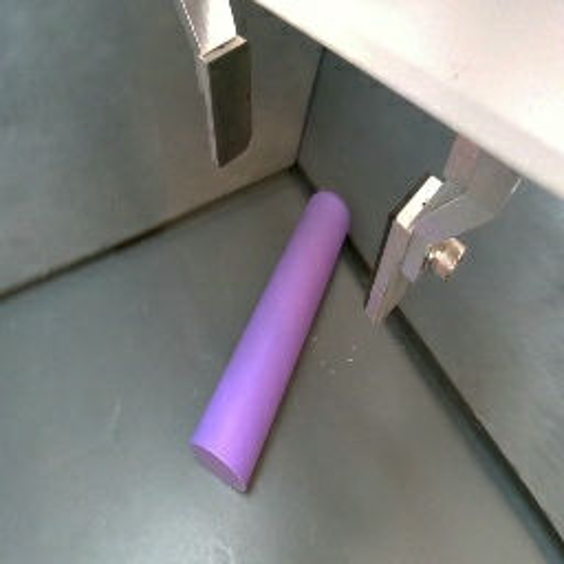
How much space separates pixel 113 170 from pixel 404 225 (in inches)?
8.04

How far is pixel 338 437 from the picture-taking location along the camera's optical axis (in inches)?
7.63

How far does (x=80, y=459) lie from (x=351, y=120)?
24.4cm

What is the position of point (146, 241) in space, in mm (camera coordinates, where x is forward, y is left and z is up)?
(255, 95, 24)

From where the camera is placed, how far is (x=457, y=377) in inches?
7.79

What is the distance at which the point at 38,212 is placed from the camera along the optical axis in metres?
0.223

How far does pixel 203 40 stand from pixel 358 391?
161 mm

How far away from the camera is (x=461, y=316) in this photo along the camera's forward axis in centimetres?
20.1

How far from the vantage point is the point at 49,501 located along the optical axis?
0.172 m

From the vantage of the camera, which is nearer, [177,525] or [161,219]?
[177,525]

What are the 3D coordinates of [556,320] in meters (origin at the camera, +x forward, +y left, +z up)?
(0.176, -0.145, -0.014)

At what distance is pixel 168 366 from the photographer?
0.209 meters

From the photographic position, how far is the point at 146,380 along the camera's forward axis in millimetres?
205

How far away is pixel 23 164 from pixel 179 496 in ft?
0.599

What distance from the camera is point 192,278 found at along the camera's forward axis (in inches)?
9.49

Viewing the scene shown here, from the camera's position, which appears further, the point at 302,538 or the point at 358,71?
the point at 358,71

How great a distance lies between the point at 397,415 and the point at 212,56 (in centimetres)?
17.2

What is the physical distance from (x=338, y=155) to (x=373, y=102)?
0.037 m

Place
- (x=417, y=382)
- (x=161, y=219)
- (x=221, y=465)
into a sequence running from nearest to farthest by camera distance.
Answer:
(x=221, y=465)
(x=417, y=382)
(x=161, y=219)

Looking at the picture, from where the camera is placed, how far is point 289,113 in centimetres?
28.2

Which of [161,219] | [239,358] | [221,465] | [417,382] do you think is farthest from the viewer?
[161,219]

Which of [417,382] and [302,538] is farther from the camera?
[417,382]

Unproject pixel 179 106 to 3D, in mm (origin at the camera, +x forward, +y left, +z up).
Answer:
(249, 69, 97)
